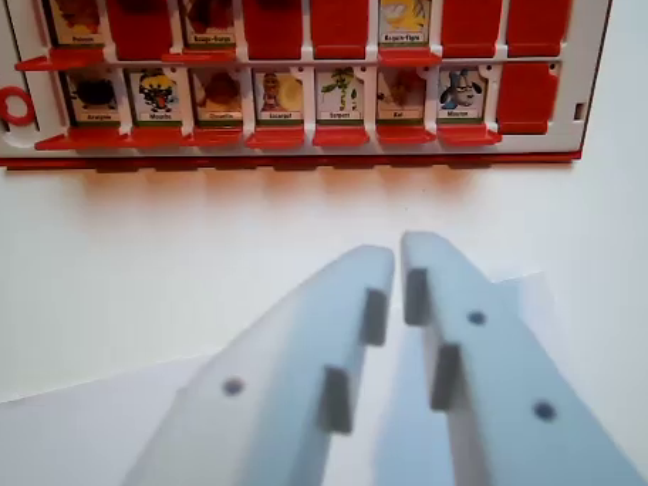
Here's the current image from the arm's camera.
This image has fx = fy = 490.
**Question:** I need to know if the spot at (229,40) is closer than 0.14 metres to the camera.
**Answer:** No

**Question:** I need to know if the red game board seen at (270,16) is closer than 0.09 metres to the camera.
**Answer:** No

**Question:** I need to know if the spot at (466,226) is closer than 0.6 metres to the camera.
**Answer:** Yes

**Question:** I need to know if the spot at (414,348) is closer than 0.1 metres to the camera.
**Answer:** No

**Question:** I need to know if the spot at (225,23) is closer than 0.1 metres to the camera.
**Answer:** No

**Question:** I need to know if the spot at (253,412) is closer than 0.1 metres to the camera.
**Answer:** Yes

